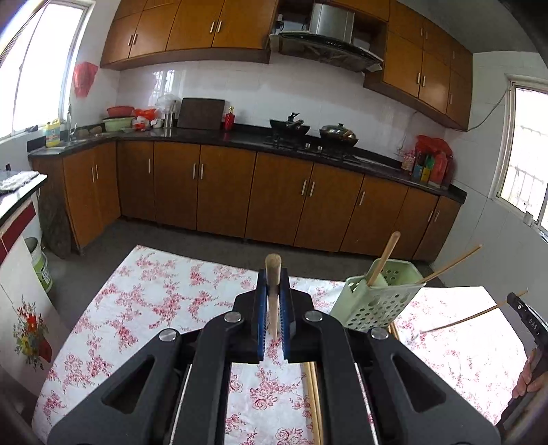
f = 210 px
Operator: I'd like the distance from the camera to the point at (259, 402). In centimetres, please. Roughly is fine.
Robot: 21cm
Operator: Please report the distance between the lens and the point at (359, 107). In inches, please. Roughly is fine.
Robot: 65in
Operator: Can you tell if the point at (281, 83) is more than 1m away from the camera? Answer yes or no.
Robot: Yes
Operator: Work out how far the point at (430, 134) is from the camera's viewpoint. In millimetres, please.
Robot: 1676mm
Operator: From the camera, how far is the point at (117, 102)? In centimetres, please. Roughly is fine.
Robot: 156cm
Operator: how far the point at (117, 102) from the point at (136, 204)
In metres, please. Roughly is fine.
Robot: 1.31m
